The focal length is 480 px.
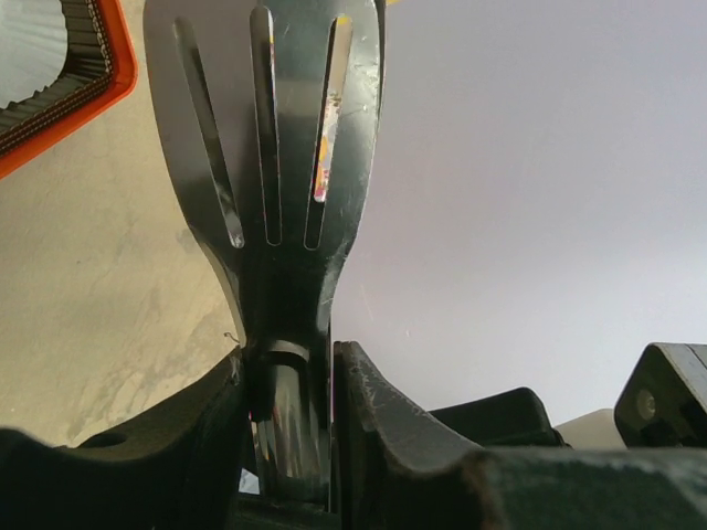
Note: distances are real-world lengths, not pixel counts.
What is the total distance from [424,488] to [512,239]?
2.345 feet

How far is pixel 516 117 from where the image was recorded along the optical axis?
716 mm

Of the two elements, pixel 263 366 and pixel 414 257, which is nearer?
pixel 263 366

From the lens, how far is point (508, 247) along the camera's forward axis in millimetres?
716

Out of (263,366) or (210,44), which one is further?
(263,366)

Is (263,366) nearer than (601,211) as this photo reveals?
Yes

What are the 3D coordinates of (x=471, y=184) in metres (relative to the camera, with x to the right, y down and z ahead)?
(0.176, -0.121, 0.729)

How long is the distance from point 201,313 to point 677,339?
632 millimetres

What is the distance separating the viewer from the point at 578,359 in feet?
2.276

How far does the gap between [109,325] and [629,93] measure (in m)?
0.720

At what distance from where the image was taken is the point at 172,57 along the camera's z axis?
91 millimetres

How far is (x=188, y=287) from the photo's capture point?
1.385ft

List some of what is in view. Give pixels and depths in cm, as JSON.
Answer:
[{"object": "slotted metal spatula", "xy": [277, 144], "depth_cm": 9.6}]

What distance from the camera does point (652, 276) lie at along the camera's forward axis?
675mm

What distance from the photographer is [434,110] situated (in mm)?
742

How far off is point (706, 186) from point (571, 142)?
7.09 inches

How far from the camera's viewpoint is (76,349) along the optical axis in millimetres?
306

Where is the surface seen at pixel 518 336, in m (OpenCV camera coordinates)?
(0.242, 0.105, 0.712)
